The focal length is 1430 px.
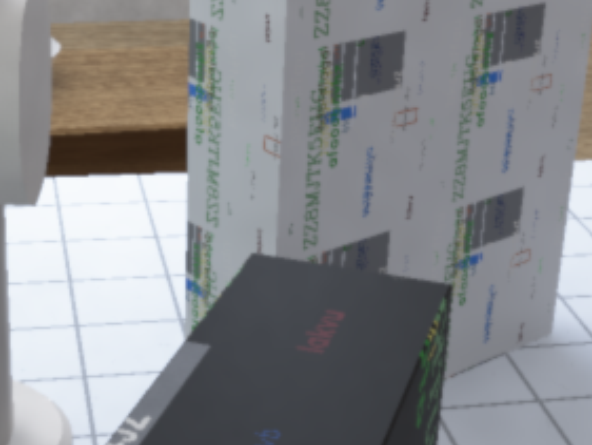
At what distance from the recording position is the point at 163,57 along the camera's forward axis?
6.502 feet

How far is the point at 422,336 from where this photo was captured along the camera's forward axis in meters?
0.359

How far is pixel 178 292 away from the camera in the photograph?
79.1 centimetres

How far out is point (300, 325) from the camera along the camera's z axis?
361 millimetres

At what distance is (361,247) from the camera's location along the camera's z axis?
63.6cm

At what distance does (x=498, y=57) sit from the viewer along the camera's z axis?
655 millimetres
